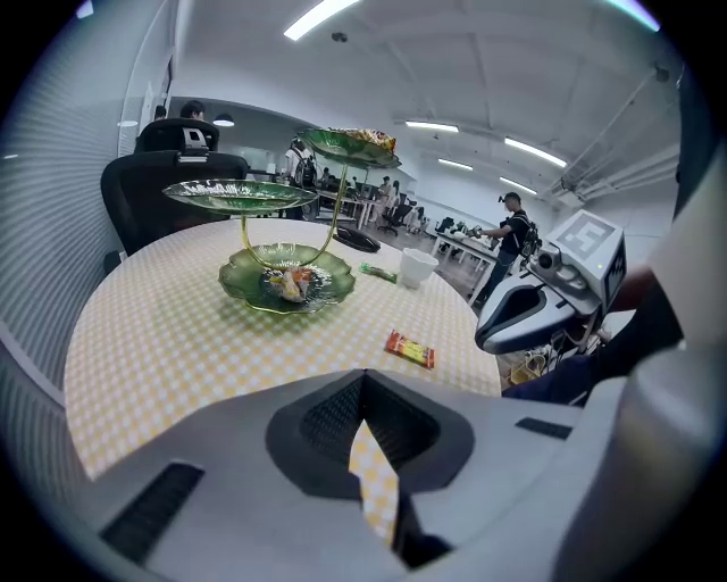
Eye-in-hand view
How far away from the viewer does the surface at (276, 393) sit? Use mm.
Its depth is about 66 mm.
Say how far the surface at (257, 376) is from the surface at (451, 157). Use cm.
Estimated: 694.6 cm.
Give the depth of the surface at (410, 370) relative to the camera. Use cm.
About 24.1 cm.
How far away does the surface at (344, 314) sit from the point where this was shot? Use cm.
Somewhere near 31.4 cm.
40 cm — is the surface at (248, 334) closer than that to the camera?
Yes.
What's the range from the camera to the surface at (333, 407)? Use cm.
It's about 7.0 cm away.
